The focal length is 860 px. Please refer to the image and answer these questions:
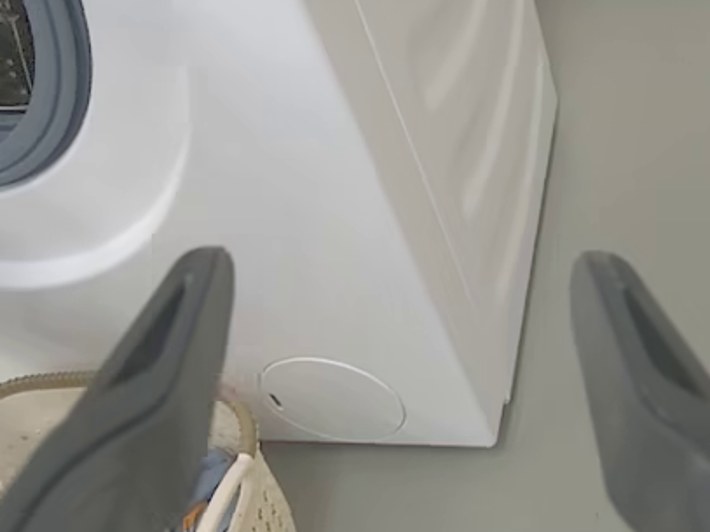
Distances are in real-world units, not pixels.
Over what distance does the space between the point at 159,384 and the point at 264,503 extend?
47.9 cm

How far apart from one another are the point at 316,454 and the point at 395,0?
36.7 cm

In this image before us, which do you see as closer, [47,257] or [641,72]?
[47,257]

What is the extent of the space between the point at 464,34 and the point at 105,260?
28.0cm

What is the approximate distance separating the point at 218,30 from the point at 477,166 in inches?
9.50

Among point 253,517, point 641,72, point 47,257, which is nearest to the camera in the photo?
point 253,517

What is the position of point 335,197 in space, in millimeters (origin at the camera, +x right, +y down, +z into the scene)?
(-11, -37, 455)

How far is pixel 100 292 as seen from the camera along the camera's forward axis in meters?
0.59

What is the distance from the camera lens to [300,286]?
52.4 centimetres

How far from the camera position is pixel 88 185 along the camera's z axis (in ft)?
1.76

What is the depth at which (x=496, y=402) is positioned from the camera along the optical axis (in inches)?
23.14

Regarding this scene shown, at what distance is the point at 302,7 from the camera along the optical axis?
370 millimetres

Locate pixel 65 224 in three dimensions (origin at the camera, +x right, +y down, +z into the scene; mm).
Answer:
(-189, -28, 569)

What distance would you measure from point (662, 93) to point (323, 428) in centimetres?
45.1

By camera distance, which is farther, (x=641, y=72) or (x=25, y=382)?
(x=641, y=72)

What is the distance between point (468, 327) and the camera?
1.803ft

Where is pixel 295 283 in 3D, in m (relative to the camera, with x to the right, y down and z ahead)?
(-0.036, 0.009, 0.522)

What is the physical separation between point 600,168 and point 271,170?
414mm

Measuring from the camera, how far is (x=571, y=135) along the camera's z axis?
0.81m

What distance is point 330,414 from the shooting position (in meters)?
0.64

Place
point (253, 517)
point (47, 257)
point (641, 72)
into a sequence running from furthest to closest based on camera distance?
point (641, 72)
point (47, 257)
point (253, 517)

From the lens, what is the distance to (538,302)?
0.69 meters

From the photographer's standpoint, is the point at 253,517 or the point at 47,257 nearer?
the point at 253,517
